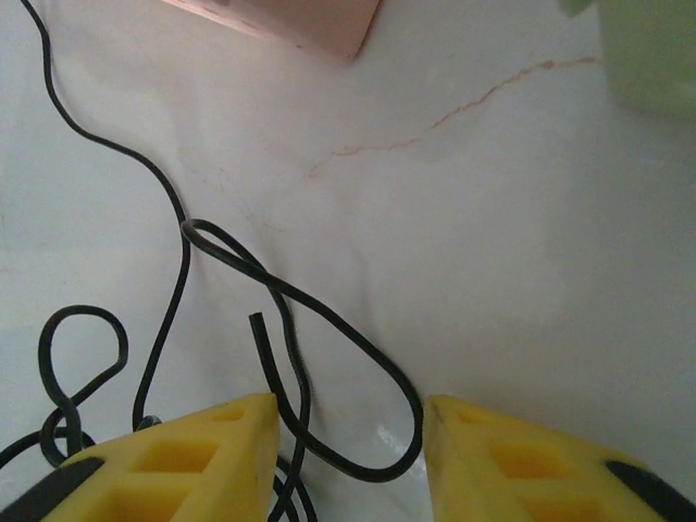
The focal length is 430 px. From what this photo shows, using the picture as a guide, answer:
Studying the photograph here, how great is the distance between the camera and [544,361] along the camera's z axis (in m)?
0.092

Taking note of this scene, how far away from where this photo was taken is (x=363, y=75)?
11.0cm

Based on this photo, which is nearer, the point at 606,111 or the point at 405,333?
the point at 606,111

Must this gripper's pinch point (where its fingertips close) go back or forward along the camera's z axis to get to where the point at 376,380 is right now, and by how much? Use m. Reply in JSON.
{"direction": "forward", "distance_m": 0.019}

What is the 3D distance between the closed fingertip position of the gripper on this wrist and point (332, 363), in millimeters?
27

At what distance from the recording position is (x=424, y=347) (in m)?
0.106

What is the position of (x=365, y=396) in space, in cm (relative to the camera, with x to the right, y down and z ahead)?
(0.5, 3.6, 11.5)

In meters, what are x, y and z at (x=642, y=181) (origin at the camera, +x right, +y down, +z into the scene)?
(0.057, -0.015, 0.082)

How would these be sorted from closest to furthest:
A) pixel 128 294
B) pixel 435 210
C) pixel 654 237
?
1. pixel 654 237
2. pixel 435 210
3. pixel 128 294

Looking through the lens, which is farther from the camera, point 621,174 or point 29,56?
point 29,56

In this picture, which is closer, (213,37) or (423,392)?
(423,392)

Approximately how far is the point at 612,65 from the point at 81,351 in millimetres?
212

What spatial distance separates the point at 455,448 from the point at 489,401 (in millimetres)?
32

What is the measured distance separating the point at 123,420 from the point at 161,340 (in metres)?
0.046

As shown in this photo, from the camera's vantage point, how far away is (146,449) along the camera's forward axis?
2.66 inches

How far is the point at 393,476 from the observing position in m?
0.109

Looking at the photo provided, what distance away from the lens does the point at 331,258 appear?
118 millimetres

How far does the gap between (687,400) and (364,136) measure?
89 mm

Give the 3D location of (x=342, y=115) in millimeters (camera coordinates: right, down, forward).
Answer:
(-1, -39, 115)

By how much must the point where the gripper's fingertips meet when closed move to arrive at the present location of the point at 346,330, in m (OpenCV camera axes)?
(-0.001, -0.015, 0.020)

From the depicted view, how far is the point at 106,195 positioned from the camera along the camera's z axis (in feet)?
0.559

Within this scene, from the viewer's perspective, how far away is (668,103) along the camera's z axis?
79mm

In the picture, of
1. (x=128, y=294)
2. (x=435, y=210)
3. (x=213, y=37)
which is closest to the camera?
(x=435, y=210)

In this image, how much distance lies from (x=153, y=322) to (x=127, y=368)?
27 millimetres

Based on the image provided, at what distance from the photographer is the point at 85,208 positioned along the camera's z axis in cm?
17.9

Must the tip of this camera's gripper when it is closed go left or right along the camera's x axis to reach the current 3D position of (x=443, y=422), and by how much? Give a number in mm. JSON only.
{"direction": "right", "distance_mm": 17}

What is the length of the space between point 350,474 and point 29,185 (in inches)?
7.84
